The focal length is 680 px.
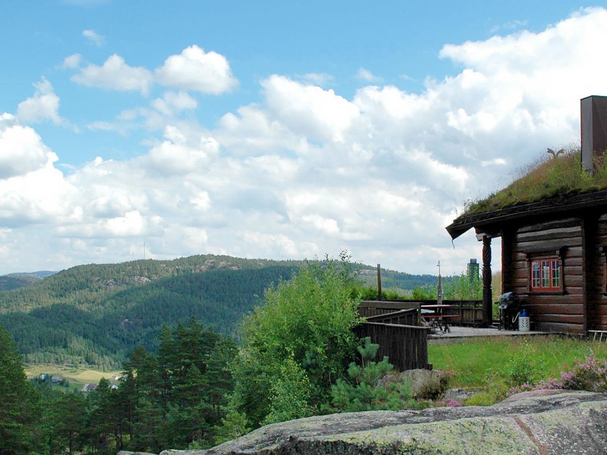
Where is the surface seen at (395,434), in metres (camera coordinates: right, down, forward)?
(0.99, 2.24, 7.20)

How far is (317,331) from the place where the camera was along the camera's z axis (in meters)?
20.9

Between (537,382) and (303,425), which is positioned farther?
(537,382)

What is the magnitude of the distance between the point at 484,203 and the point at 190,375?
148ft

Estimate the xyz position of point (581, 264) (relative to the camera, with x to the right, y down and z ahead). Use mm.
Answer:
(8657, 1171, 20868)

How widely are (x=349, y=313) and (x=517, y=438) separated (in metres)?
14.1

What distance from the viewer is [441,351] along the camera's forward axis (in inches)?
737

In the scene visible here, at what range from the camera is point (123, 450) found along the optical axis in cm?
6357

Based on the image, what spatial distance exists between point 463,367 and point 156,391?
196 feet

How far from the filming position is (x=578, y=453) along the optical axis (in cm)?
666

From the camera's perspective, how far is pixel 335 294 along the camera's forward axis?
2182 cm

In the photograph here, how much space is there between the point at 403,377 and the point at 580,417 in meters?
8.98

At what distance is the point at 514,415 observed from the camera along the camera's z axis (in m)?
7.44

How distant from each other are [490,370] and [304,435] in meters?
8.45

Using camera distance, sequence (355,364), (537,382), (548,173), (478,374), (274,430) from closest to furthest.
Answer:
(274,430)
(537,382)
(478,374)
(355,364)
(548,173)

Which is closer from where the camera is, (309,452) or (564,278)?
(309,452)

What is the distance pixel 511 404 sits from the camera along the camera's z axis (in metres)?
8.26

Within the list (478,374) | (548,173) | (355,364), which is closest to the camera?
(478,374)

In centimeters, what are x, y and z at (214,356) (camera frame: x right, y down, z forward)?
(-864, 1259, 6534)

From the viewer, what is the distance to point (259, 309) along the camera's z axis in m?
27.8

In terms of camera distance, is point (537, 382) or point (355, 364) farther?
point (355, 364)

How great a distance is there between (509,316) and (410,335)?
7704 millimetres

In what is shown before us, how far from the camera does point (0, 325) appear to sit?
66147 mm
